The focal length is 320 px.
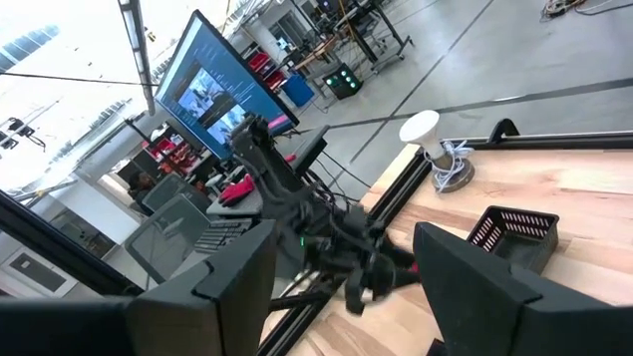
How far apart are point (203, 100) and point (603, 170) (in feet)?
3.805

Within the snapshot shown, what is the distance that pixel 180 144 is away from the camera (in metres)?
4.671

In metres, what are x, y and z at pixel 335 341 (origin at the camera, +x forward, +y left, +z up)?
(0.647, -0.038, -0.328)

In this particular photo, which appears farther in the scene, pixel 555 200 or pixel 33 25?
pixel 33 25

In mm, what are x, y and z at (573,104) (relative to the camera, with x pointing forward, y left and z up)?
(2062, -1650, 473)

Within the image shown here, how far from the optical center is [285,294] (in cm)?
86.4

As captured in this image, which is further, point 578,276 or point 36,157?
point 36,157

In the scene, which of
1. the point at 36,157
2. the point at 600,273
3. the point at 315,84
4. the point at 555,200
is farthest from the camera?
the point at 315,84

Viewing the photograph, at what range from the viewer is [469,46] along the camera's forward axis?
12.583 feet

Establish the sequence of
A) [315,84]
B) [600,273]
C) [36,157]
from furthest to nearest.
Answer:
[315,84]
[36,157]
[600,273]

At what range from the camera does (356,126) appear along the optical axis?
4155mm

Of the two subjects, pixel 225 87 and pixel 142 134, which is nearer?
pixel 225 87

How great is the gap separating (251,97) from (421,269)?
101.9cm

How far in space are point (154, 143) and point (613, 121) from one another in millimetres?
4979

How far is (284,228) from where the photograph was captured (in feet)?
1.576

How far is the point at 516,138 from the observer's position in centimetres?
70.8

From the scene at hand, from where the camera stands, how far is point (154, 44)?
14.404ft

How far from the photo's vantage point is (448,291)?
0.084 metres

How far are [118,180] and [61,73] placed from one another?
160.3 centimetres

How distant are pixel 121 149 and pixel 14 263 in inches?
74.82

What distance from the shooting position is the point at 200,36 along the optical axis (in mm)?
945

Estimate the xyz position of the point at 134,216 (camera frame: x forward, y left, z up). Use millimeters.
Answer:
(4866, 2757, -589)

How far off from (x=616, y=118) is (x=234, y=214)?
82.35 inches
